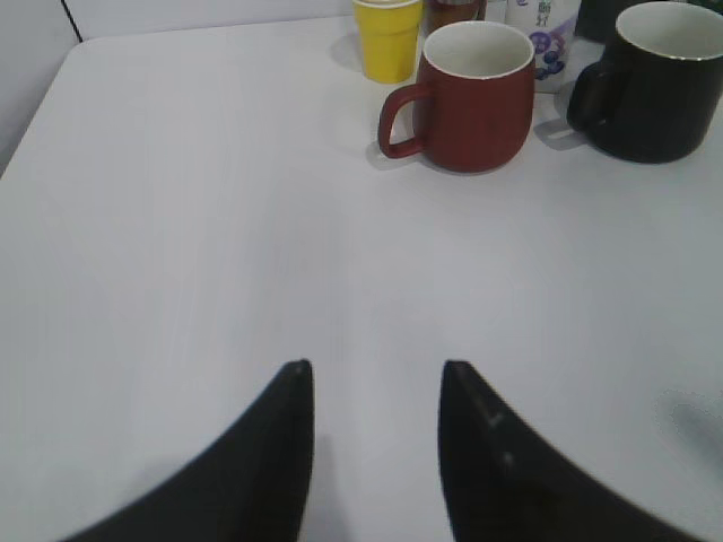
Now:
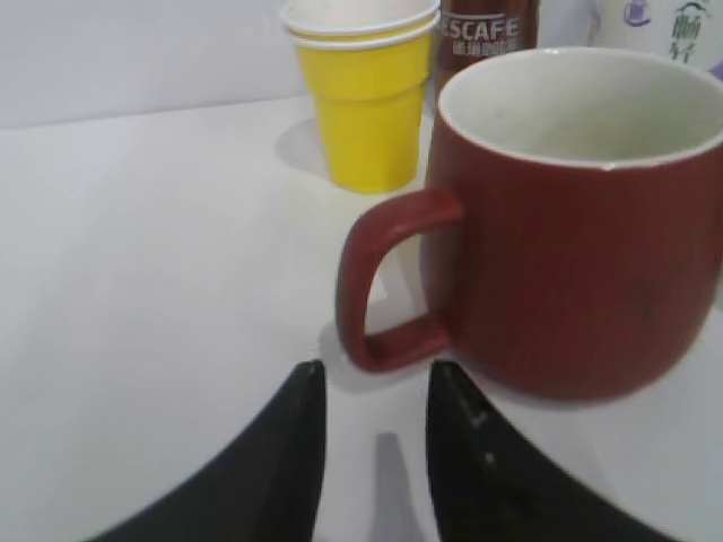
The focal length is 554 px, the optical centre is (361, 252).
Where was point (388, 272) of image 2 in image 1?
[396, 124]
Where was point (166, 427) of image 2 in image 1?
[306, 181]
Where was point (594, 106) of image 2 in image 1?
[491, 48]
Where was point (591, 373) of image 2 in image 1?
[474, 158]
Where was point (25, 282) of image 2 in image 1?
[214, 125]
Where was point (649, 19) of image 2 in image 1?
[527, 3]
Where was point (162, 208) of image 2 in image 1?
[272, 88]
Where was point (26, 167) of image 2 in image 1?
[180, 60]
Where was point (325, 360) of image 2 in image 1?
[369, 159]
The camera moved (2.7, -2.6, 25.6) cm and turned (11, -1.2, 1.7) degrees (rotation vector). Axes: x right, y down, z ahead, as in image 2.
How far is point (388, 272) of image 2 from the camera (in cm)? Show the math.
In image 1: (396, 124)
Lens distortion: small
Corrected for the turn = (396, 124) rotated by (-11, 1.2, -1.7) degrees = (404, 231)
Shift in y = 231 − 272 = -41 px
Pixels from centre = 231 − 252 = -21 px
Depth = (focal length × move down − pixels from centre × move ahead) / shift = (554 × (-2.6) − (-21) × 25.6) / (-41) = (-1440.4 − (-537.6)) / (-41) = -902.8 / (-41) = 22.0 cm
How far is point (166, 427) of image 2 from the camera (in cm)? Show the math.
In image 1: (306, 181)
Lens distortion: small
Corrected for the turn = (306, 181) rotated by (-11, 1.2, -1.7) degrees = (318, 289)
Shift in x = 318 − 166 = 152 px
Pixels from centre = 318 − 361 = -43 px
Depth = (focal length × move right − pixels from centre × move ahead) / shift = (554 × 2.7 − (-43) × 25.6) / 152 = (1495.8 − (-1100.8)) / 152 = 2596.6 / 152 = 17.1 cm
